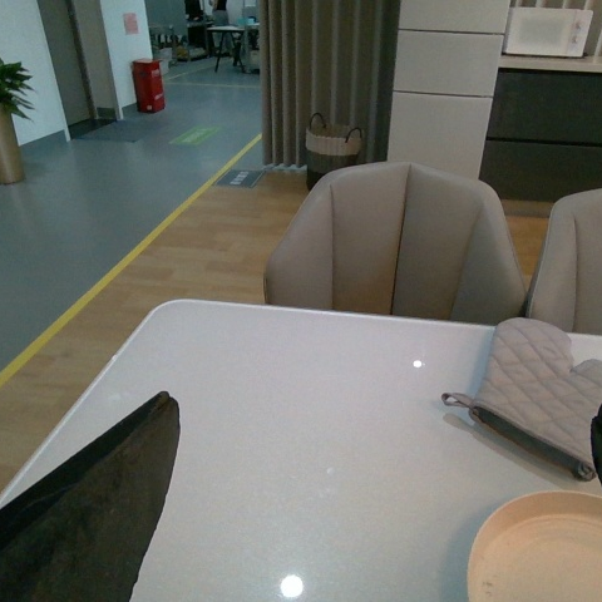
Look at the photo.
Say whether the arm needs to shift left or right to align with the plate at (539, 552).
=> right
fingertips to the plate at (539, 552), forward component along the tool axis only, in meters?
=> 0.194 meters
